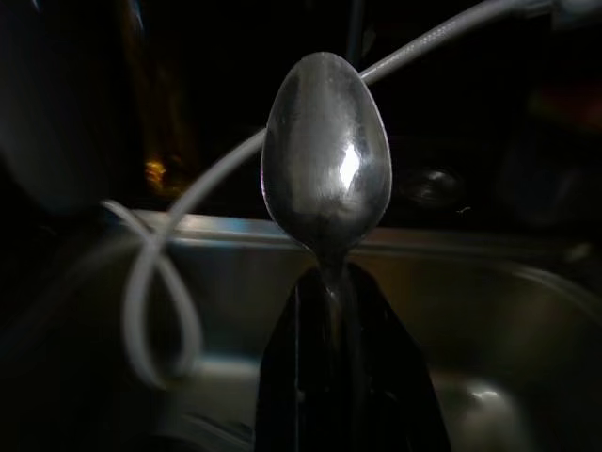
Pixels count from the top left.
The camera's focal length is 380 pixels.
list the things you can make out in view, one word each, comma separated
spoon, hose, sink, gripper

How far into the scene is the point at (458, 215), counting from the camera?
Approximately 399 millimetres.

quick check: the point at (7, 262) or the point at (284, 149) closer to cam?
The point at (284, 149).

Note to self: check how much farther the point at (35, 340) is from the camera than the spoon near (325, 152).
Approximately 197 millimetres.

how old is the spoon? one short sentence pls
Can't tell the spoon's age from a photo.

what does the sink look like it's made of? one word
Metal

